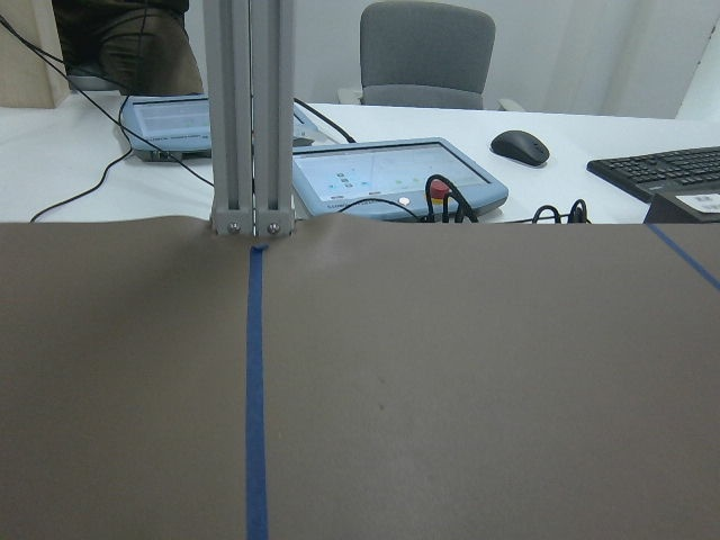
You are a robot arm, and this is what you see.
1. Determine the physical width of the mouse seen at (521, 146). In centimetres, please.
5.2
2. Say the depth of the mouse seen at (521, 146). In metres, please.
0.855
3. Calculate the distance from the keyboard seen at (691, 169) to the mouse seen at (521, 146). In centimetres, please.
29.0
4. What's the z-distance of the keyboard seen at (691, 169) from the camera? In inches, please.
34.1
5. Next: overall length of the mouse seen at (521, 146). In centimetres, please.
9.3
